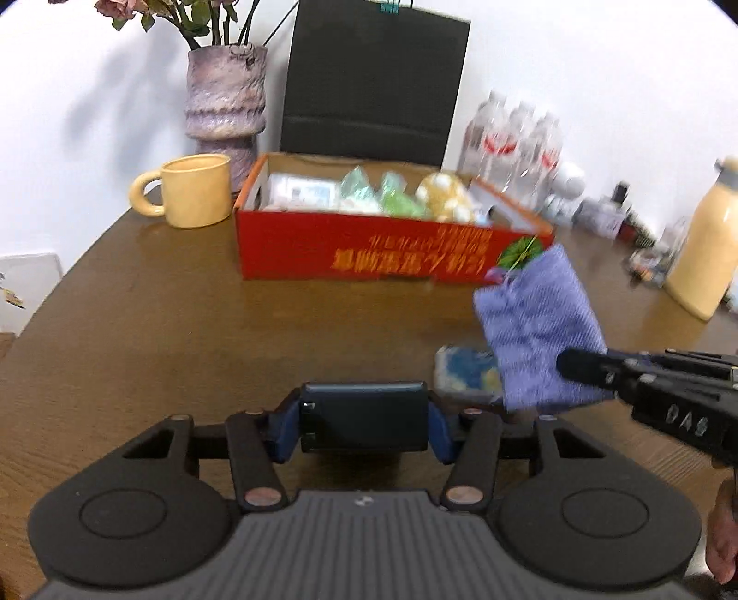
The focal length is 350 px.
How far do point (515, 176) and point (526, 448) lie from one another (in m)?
0.643

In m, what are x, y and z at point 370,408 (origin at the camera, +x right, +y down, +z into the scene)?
(0.001, 0.037, 0.130)

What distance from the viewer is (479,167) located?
58.4 cm

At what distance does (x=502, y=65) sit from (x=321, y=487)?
700 mm

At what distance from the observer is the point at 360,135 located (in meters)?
0.458

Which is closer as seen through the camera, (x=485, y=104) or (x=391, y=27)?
(x=391, y=27)

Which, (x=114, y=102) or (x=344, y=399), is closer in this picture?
(x=344, y=399)

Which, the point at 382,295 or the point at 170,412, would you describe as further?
the point at 382,295

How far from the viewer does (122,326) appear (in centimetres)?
23.0

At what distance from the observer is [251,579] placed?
0.037 meters

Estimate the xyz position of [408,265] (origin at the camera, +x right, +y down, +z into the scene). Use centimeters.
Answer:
(4.0, -4.3, 32.4)

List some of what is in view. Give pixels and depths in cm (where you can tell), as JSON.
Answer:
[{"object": "red cardboard box", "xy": [391, 259], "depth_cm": 31.6}, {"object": "dark grey charger block", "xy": [365, 416], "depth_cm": 13.0}, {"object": "black paper bag", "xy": [374, 87], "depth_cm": 41.5}, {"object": "yellow flask", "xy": [706, 249]}, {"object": "yellow mug", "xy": [193, 191], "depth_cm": 35.3}]

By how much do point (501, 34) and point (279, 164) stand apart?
48.2 cm

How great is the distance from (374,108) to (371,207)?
166 mm

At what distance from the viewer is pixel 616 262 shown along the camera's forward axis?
52.9cm

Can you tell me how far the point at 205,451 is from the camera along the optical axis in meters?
0.087

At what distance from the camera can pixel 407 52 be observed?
0.384m

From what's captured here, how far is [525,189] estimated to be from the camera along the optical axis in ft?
2.054
